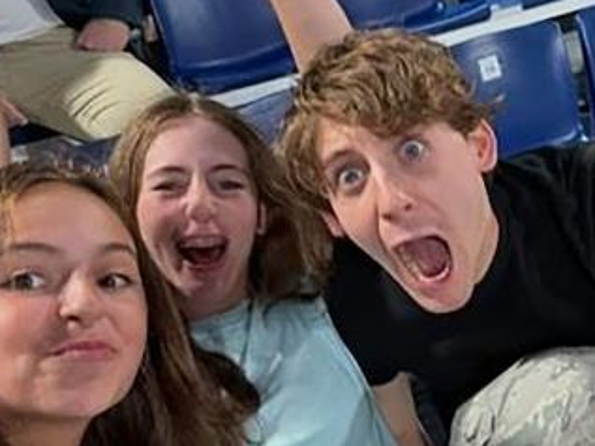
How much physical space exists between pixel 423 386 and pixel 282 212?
241mm

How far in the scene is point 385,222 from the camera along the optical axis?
1043mm

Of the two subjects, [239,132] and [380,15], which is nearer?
[239,132]

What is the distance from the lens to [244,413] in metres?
1.13

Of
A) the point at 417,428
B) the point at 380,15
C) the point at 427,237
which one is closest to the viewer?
the point at 427,237

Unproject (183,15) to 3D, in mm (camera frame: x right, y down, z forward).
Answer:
(-231, -420, 2583)

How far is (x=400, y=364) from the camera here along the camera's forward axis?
3.88 feet

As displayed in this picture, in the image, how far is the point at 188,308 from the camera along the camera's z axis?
1.19 metres

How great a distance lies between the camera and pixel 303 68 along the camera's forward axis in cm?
117

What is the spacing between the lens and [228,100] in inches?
98.2

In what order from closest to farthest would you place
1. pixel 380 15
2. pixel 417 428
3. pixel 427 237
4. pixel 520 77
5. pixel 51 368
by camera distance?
pixel 51 368 → pixel 427 237 → pixel 417 428 → pixel 520 77 → pixel 380 15

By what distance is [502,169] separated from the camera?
47.8 inches

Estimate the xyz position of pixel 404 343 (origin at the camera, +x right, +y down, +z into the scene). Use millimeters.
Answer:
(101, 114, 1174)

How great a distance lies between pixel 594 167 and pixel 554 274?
106mm

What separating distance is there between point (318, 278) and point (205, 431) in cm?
20

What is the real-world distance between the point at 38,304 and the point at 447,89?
41 cm

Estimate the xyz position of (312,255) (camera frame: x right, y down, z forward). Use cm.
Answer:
(1, 3, 115)

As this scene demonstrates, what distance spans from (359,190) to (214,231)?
0.52 feet

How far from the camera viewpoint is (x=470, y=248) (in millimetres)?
1086

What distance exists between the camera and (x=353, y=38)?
1.11 meters

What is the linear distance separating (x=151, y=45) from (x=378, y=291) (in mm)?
1400

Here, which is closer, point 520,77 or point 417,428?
point 417,428

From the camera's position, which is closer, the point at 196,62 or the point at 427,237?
the point at 427,237
